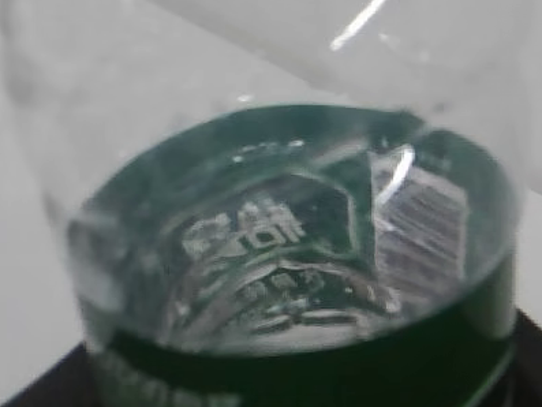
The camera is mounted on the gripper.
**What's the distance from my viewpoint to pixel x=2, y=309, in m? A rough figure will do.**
I'd say 0.33 m.

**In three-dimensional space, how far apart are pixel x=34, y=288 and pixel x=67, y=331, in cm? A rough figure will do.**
Around 3 cm.

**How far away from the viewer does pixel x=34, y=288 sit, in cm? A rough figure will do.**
Approximately 34 cm.

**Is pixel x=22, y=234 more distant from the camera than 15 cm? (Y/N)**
Y.

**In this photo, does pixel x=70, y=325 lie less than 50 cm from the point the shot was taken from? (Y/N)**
Y.

